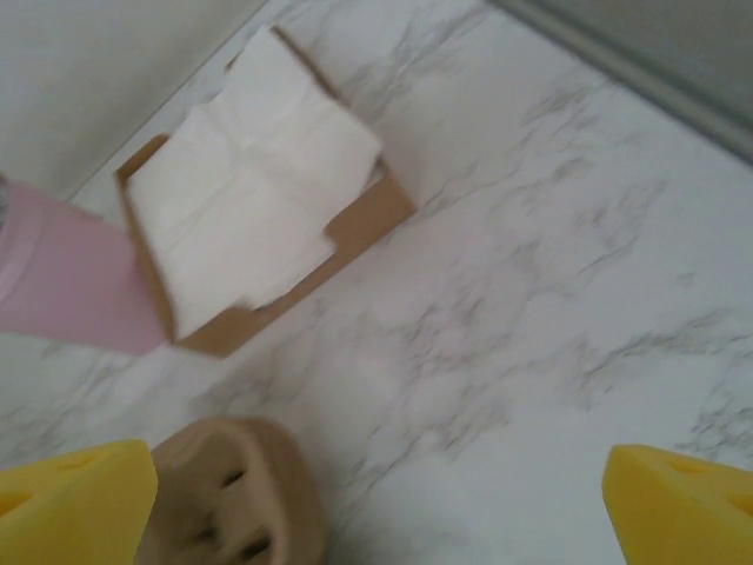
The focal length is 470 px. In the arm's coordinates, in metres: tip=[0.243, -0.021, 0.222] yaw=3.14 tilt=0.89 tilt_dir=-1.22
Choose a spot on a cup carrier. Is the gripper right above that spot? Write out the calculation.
Cup carrier: pixel (235, 494)
Spot straight below the gripper: (524, 462)
Error right in the image ≈ -0.175 m
Error up in the image ≈ -0.019 m
Image right, in the arm's axes = (cos(yaw), sin(yaw)) = (cos(3.14), sin(3.14)) = (-1.000, 0.002)
Image up, in the arm's axes = (-sin(yaw), cos(yaw)) = (-0.002, -1.000)
Move = error right * image right + error up * image up = -0.175 * (-1.000, 0.002) + (-0.019) * (-0.002, -1.000) = (0.175, 0.019) m
Target = tip + move = (0.243, -0.021) + (0.175, 0.019) = (0.418, -0.002) m
Distance to move = sqrt(0.175^2 + 0.019^2) = 0.176 m
Lined up (within 0.02 m)? 0.176 >= 0.02, so no
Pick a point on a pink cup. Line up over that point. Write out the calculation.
Pink cup: pixel (58, 283)
Spot straight below the gripper: (524, 462)
Error right in the image ≈ -0.292 m
Error up in the image ≈ 0.120 m
Image right, in the arm's axes = (cos(yaw), sin(yaw)) = (cos(3.14), sin(3.14)) = (-1.000, 0.002)
Image up, in the arm's axes = (-sin(yaw), cos(yaw)) = (-0.002, -1.000)
Move = error right * image right + error up * image up = -0.292 * (-1.000, 0.002) + 0.120 * (-0.002, -1.000) = (0.292, -0.121) m
Target = tip + move = (0.243, -0.021) + (0.292, -0.121) = (0.535, -0.142) m
Distance to move = sqrt(0.292^2 + (-0.121)^2) = 0.316 m
Lined up before the move (within 0.02 m)? 0.316 >= 0.02, so no
